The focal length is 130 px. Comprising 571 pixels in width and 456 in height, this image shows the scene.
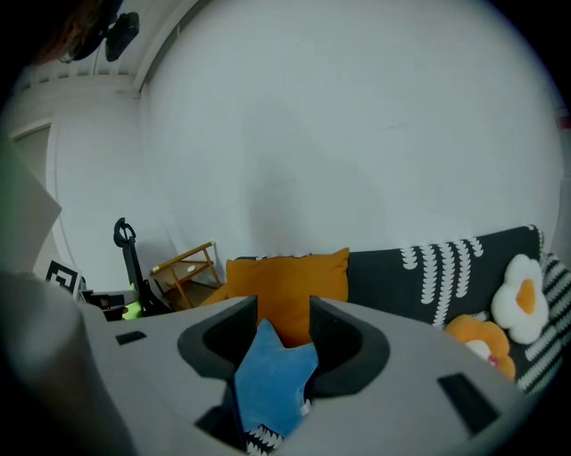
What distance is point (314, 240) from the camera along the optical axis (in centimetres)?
48.8

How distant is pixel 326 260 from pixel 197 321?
341 millimetres

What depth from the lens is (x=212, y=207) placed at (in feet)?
2.26

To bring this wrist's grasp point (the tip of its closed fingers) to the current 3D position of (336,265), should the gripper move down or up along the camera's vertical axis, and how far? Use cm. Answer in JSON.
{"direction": "down", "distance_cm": 3.5}

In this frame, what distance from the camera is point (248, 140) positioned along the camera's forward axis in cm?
46.2

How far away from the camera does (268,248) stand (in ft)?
1.99

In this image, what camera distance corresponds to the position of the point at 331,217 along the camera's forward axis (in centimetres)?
43.4

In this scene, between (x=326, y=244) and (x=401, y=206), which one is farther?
(x=326, y=244)

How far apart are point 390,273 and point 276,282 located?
0.35 meters

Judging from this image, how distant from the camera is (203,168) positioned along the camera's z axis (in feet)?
2.05

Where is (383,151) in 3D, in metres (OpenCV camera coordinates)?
(0.275, -0.226, 0.297)

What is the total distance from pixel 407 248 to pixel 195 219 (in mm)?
1100

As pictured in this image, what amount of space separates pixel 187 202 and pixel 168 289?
84.5 cm

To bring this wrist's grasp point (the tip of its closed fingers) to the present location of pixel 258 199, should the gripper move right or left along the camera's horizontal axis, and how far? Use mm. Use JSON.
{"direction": "left", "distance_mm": 103}

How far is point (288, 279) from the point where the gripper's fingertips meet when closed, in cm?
29.4

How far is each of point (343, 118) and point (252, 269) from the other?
58.3 centimetres

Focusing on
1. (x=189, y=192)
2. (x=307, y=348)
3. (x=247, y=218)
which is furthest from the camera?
(x=189, y=192)

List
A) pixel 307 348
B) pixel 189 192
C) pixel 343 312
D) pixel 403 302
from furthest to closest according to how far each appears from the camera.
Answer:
pixel 189 192
pixel 403 302
pixel 307 348
pixel 343 312

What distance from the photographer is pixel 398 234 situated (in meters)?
0.35

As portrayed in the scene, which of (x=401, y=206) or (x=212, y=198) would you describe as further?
(x=212, y=198)

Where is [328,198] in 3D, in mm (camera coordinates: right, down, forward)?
(141, -110, 416)

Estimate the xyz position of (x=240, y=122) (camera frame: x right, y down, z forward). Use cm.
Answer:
(-18.1, -44.8, 44.6)

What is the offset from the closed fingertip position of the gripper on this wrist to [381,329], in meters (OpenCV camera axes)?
(0.056, -0.004, -0.056)

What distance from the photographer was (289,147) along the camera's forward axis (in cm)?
41.1

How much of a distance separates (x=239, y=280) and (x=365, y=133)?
25.73 inches

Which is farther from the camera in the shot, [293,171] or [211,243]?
[211,243]

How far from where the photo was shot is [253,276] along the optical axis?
0.47 metres
